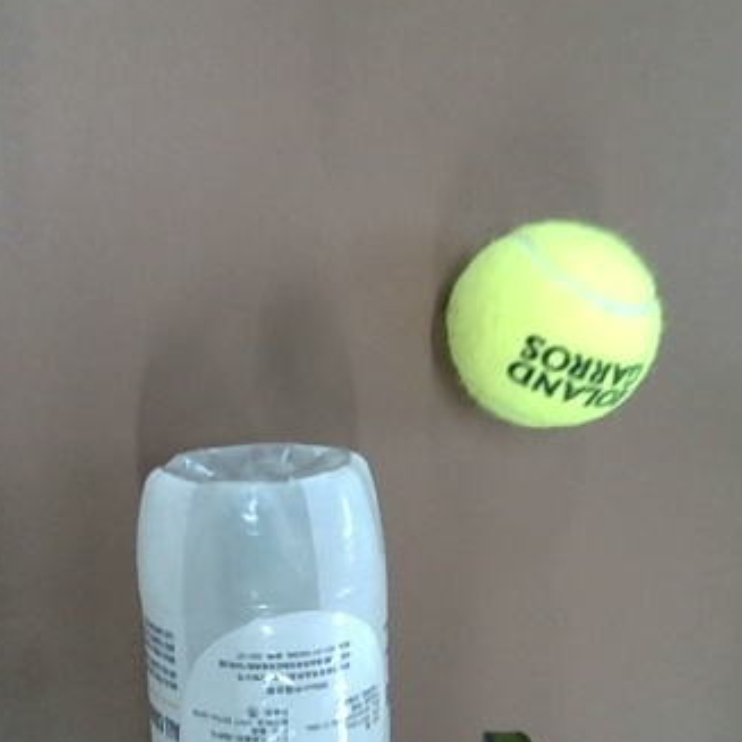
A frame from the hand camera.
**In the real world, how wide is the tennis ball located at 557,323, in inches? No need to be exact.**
3 inches

